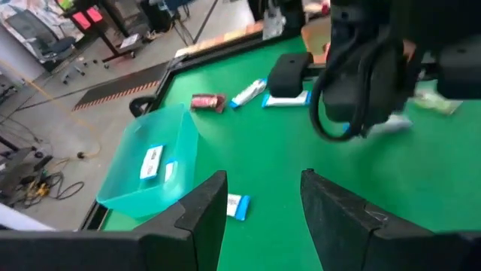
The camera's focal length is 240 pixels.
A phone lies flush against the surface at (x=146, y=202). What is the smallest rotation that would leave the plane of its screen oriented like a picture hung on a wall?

5°

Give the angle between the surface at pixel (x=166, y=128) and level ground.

73°

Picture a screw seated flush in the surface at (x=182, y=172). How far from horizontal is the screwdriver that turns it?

7°

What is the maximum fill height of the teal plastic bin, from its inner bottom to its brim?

2.5 in

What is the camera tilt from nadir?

48°

